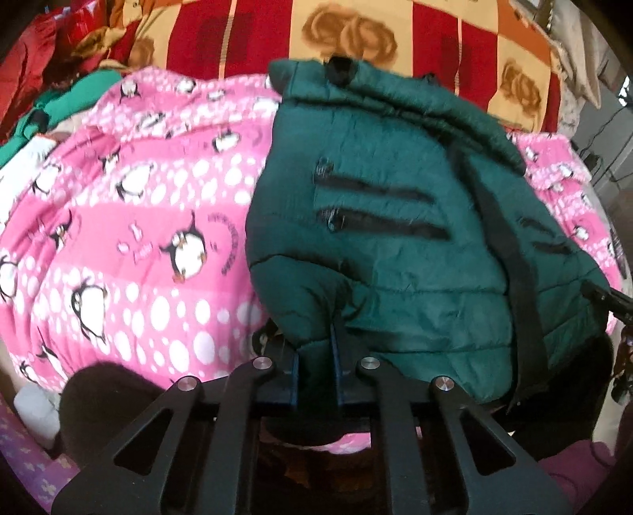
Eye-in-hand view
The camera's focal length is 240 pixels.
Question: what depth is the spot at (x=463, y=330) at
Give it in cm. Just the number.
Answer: 14

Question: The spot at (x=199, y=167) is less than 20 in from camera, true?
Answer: Yes.

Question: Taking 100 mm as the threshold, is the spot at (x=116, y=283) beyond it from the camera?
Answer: Yes.

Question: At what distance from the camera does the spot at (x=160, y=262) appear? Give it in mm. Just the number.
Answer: 170

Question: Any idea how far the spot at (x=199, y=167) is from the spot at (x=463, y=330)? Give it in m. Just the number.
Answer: 0.27

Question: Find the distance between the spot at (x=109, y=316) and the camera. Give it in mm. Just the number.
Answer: 146

